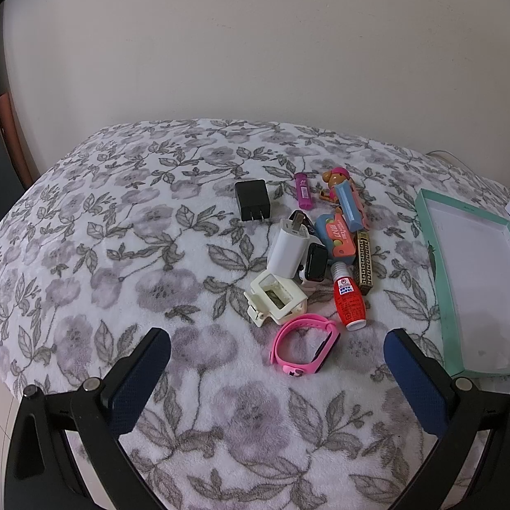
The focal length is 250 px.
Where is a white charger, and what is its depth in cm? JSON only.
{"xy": [289, 247], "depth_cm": 21.9}
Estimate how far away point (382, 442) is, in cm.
16.4
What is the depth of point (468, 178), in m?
0.475
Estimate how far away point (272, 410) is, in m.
0.185
